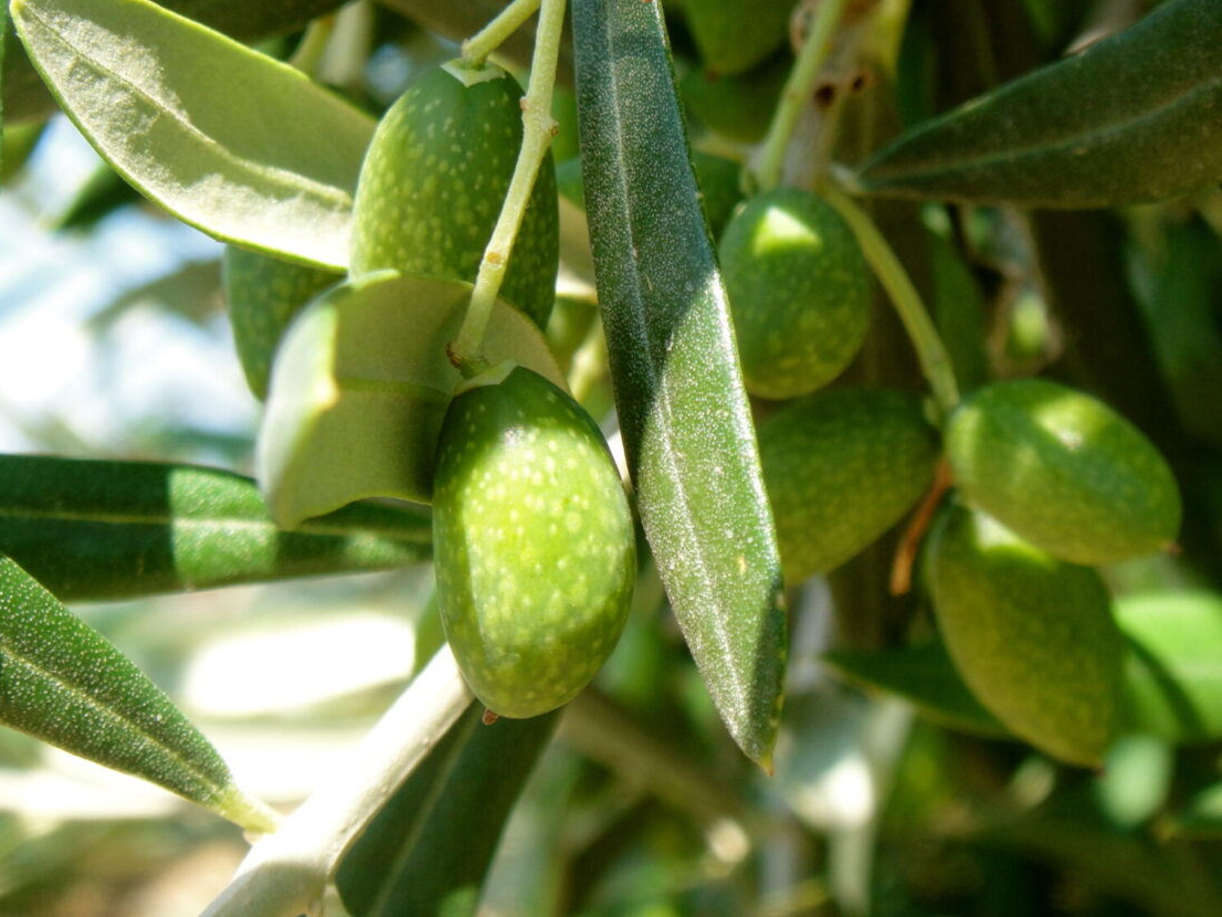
Is the narrow olive leaf at pixel (667,323) further away from the camera than the olive stem at pixel (902,298)? No.
Can you tell how far the olive with white speckles at pixel (527,545) is from the camera, in centimeters? 13.6
Judging from the image, how far is the olive stem at pixel (902,298) from the narrow olive leaf at pixel (667,323), in centimeters? 5.0
Give the depth of the spot at pixel (614,538) relative to the camera. [centimeters] 13.8
Depth reading at the spot at pixel (625,249), in centimeters? 14.6
What's the distance between the olive with white speckles at pixel (527,545) and the spot at pixel (614,538), in centimeters? 0.6
I'd like the distance from the camera to the spot at pixel (624,18). [centimeters] 15.0
